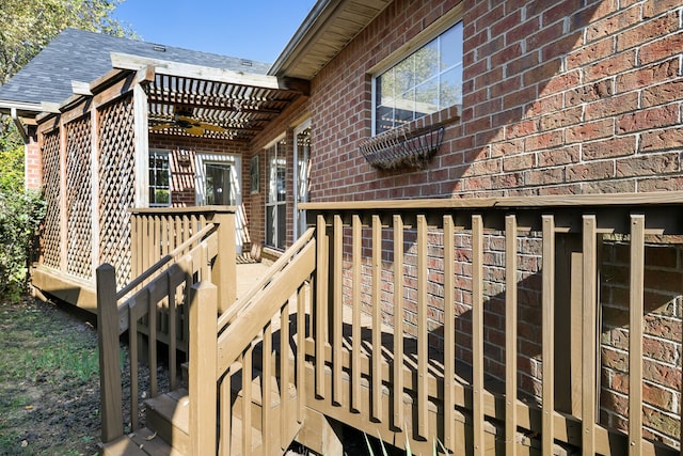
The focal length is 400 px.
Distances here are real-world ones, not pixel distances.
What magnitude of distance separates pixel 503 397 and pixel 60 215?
278 inches

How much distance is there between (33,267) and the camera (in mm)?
7219

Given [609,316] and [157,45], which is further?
[157,45]

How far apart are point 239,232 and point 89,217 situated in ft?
11.6

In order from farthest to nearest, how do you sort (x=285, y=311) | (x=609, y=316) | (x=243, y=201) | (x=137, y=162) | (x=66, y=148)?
(x=243, y=201)
(x=66, y=148)
(x=137, y=162)
(x=285, y=311)
(x=609, y=316)

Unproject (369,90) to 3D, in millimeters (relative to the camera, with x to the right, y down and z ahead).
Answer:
(274, -1332, 3906)

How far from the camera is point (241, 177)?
9094 millimetres

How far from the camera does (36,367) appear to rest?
4.00 metres

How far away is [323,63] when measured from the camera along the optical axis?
4738mm

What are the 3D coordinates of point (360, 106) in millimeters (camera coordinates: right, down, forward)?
(183, -1189, 3945)

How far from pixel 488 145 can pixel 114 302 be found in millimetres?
2445

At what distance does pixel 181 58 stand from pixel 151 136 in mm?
1719

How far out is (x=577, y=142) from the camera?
192 cm

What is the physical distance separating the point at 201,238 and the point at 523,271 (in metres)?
2.36

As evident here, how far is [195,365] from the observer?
171cm

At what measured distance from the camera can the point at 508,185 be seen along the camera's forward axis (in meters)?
2.29

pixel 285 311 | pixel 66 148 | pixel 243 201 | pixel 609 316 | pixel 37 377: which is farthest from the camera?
pixel 243 201

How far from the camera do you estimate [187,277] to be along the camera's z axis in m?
2.91

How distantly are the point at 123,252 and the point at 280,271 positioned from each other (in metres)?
3.62

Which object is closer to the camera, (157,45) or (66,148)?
(66,148)

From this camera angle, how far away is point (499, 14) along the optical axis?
2371 mm

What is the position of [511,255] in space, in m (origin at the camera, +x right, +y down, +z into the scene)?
(0.61, 0.10, 1.45)

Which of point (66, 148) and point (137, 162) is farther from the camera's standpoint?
point (66, 148)
